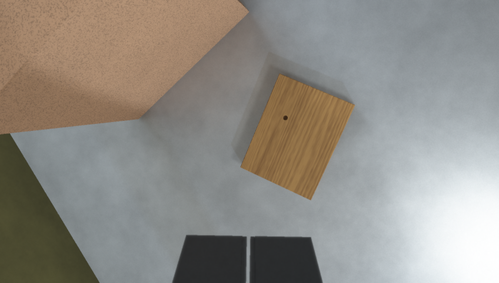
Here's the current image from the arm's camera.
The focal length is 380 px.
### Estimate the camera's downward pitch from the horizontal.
76 degrees

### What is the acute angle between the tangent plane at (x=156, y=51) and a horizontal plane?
90 degrees

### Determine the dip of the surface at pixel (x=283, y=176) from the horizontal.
0 degrees

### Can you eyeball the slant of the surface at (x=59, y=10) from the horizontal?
0 degrees

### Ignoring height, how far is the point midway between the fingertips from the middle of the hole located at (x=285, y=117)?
0.03 m

